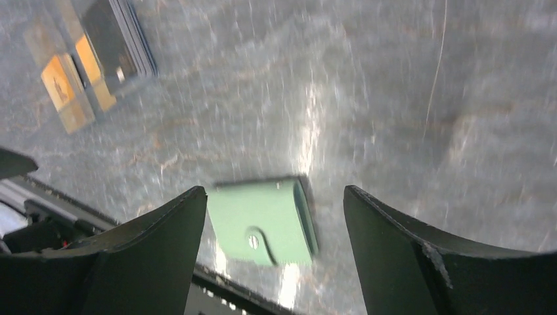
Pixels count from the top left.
From the camera's viewpoint, the closer of the card holder @ <263, 220> and the credit cards @ <92, 55> is the card holder.
The spot at pixel <152, 124> lies at roughly 13 inches from the camera.
The camera sees the spot at pixel <357, 174> at a depth of 9 inches.
